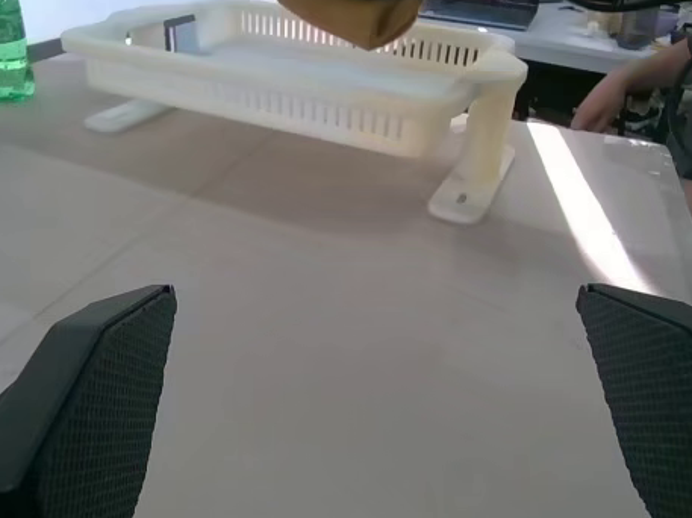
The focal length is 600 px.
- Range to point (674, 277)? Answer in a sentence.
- Along the camera's viewing axis, point (674, 277) is 16.1 inches out.
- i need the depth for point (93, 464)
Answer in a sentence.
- The camera sees point (93, 464) at a depth of 2.7 inches.
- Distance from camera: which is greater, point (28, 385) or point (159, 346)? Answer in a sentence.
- Of point (28, 385) and point (159, 346), the more remote from the camera is point (159, 346).
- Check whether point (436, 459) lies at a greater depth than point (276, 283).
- No.
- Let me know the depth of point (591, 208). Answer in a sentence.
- The depth at point (591, 208) is 19.2 inches.
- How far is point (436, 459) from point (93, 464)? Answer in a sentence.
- The distance of point (436, 459) from point (93, 464) is about 8.4 inches.
